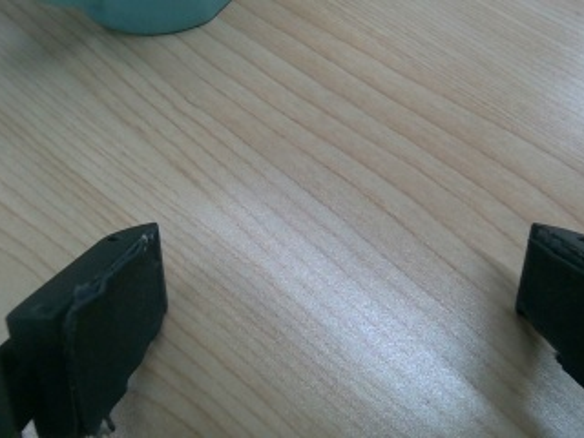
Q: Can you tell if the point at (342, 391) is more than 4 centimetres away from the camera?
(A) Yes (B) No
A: (A)
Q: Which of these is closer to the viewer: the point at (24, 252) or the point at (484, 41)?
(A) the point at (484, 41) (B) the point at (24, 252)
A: (B)
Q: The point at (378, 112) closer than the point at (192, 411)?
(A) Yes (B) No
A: (B)
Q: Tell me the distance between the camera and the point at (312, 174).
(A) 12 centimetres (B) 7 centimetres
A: (A)
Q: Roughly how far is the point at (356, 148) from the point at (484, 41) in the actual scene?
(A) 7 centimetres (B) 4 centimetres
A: (A)
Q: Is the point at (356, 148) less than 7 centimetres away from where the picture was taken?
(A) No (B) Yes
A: (A)
